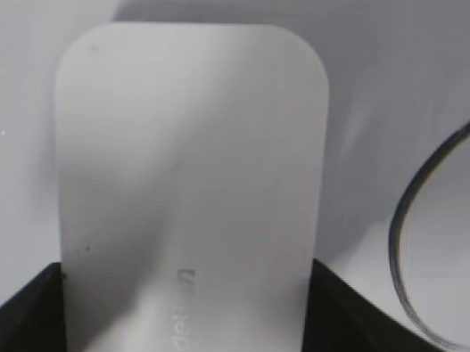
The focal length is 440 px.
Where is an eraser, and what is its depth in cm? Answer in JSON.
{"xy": [190, 151], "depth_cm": 9.9}
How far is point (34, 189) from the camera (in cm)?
15.5
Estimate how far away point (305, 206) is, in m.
0.10
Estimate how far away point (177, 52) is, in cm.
9.5
